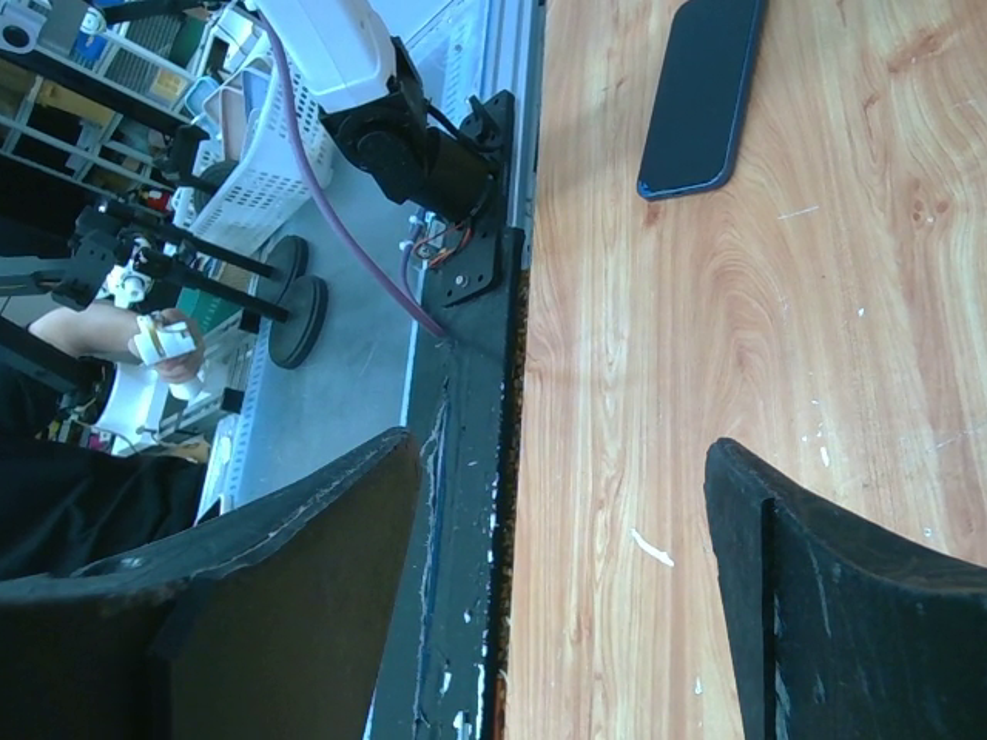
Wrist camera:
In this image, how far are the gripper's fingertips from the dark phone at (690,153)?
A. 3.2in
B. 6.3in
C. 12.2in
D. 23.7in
C. 12.2in
